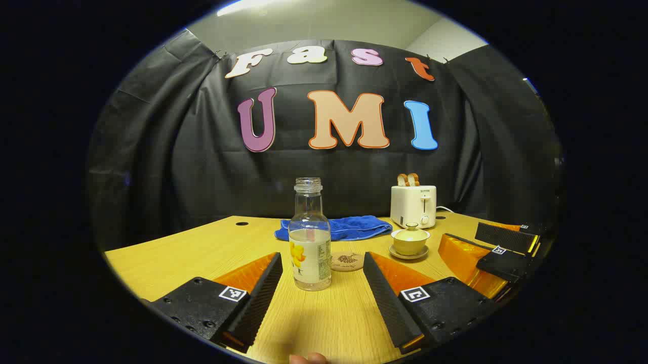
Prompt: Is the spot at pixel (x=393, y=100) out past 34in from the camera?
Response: No

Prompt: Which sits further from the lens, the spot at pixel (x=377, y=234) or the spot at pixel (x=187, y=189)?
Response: The spot at pixel (x=187, y=189)

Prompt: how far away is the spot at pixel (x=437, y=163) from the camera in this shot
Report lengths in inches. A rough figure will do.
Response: About 24in

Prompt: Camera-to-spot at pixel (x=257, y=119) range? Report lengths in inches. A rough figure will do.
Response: About 25in

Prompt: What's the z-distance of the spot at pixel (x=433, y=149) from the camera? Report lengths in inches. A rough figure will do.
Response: About 24in

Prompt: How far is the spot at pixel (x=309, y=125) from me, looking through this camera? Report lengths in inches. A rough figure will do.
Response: About 25in

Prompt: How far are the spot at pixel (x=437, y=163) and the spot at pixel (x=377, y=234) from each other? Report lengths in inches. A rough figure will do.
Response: About 19in

